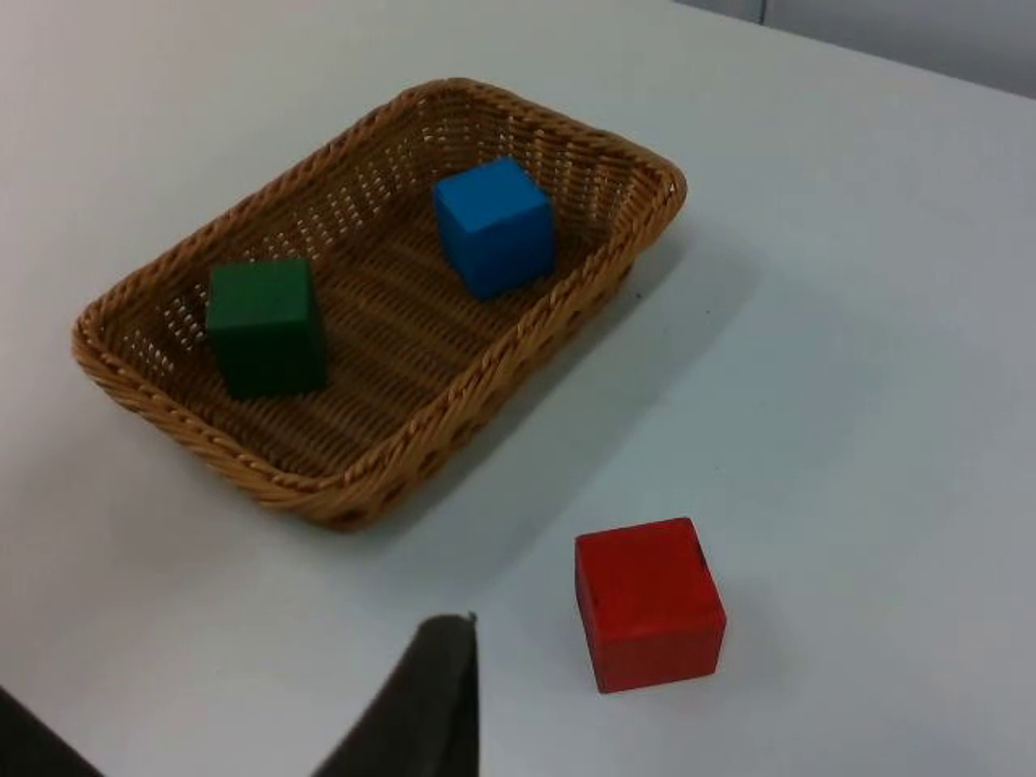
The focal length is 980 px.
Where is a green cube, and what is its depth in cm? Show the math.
Position in the image: (264, 324)
Edges: (258, 263), (272, 395)
Size in pixels = sqrt((272 - 258)^2 + (395 - 263)^2) = 133 px
True size: about 6.8 cm
Distance from the camera = focal length * true size / size in pixels = 980 * 6.8 / 133 = 50.1 cm
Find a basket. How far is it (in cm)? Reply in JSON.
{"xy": [429, 360], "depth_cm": 52.8}
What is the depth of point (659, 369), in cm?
52.8
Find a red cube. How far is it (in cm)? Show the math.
Position in the image: (653, 614)
Edges: (636, 526), (665, 682)
Size in pixels = sqrt((665 - 636)^2 + (682 - 526)^2) = 159 px
True size: about 6.5 cm
Distance from the camera = focal length * true size / size in pixels = 980 * 6.5 / 159 = 40.1 cm
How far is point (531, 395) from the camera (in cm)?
52.1
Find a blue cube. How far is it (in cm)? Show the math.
Position in the image: (494, 217)
Edges: (475, 169), (518, 286)
Size in pixels = sqrt((518 - 475)^2 + (286 - 169)^2) = 125 px
True size: about 6.8 cm
Distance from the camera = focal length * true size / size in pixels = 980 * 6.8 / 125 = 53.3 cm
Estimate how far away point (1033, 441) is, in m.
0.484
